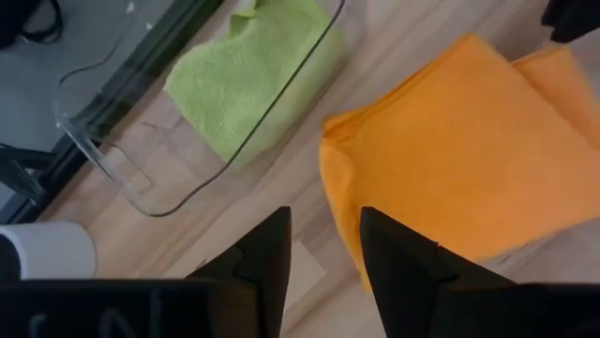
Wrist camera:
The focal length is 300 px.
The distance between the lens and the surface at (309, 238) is 28.6 cm.
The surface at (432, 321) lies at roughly 6.1 cm from the camera.
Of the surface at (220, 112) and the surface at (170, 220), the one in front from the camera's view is the surface at (220, 112).
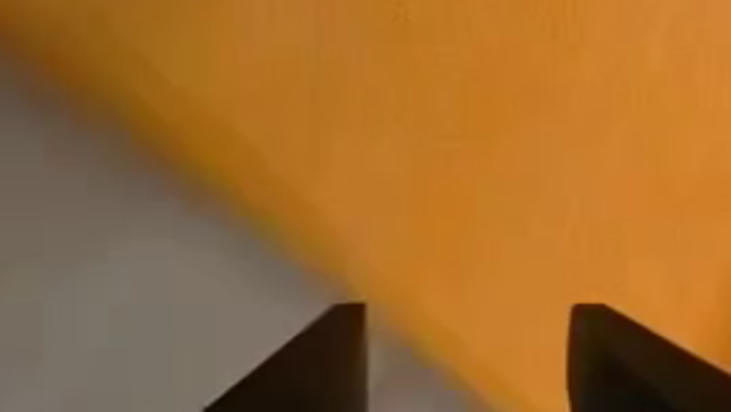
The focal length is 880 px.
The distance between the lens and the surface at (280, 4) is 12.5 cm.
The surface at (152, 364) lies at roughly 13.4 cm from the camera.
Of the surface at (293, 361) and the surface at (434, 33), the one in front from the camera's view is the surface at (293, 361).
